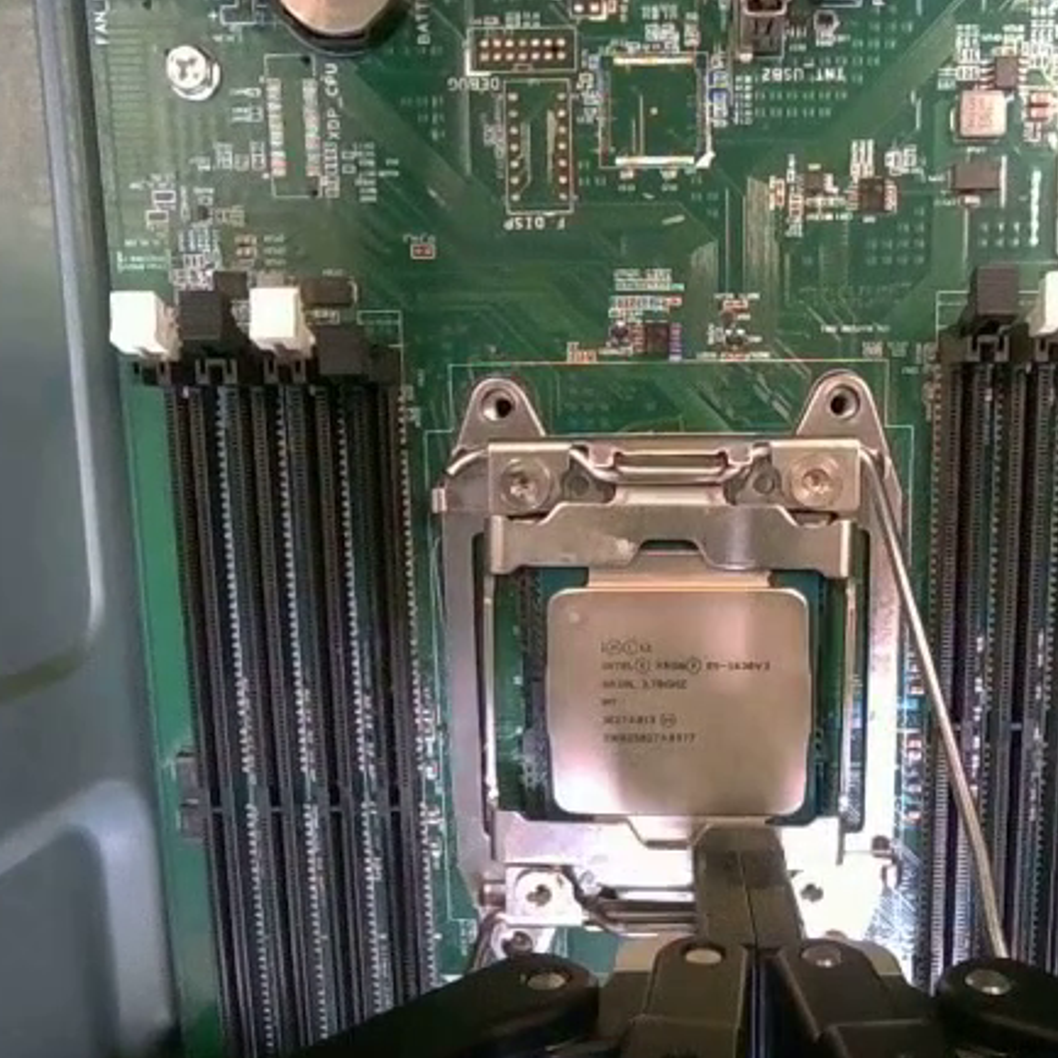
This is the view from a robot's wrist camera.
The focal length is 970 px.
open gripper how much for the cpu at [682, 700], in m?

about 0.04 m

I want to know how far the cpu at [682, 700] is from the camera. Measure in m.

about 0.16 m

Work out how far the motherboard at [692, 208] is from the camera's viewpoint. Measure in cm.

about 15 cm

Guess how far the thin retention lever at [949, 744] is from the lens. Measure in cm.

about 16 cm

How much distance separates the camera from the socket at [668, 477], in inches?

about 6 in

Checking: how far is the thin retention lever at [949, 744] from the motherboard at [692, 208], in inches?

about 4 in

